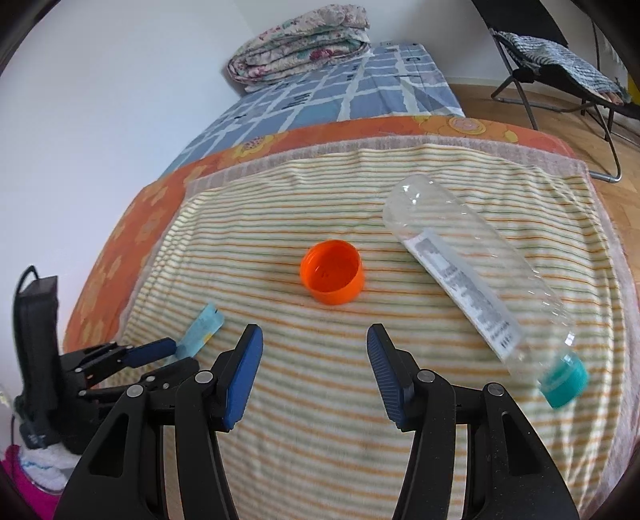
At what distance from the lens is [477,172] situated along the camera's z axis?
201 mm

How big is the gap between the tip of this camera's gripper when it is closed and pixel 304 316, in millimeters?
59

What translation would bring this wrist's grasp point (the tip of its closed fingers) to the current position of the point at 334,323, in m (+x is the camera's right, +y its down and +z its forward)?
(0.013, 0.005, 0.047)

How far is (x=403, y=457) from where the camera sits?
11.0 cm

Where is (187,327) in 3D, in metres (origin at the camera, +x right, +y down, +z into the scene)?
(-0.131, 0.063, 0.223)

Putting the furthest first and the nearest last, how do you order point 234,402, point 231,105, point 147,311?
point 231,105 > point 147,311 > point 234,402

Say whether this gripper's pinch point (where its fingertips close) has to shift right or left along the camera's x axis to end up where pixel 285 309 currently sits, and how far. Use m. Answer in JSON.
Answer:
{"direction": "left", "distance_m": 0.026}

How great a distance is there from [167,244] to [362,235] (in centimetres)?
28.6

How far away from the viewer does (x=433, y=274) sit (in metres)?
0.160

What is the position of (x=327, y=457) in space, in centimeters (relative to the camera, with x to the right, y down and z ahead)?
(0.8, 12.5, 12.5)

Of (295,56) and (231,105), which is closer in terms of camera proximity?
(295,56)

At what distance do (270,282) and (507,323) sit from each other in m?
0.196

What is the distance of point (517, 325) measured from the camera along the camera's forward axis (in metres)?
0.124

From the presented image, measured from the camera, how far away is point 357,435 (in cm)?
12.9

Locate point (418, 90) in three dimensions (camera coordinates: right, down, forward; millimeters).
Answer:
(234, -397, 415)

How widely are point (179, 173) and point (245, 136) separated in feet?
0.683

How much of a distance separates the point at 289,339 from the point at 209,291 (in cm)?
11.2

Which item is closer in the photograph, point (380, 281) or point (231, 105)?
point (380, 281)

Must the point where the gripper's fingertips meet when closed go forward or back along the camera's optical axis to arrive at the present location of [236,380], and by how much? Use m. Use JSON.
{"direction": "back", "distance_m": 0.052}

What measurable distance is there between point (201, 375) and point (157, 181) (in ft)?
2.611

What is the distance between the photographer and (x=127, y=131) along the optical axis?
1.992 feet

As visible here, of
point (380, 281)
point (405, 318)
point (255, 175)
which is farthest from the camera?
point (255, 175)

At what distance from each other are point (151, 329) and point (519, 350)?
360mm

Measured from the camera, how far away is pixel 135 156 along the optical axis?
2.189ft

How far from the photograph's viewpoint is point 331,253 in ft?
0.624

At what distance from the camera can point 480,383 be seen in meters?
0.118
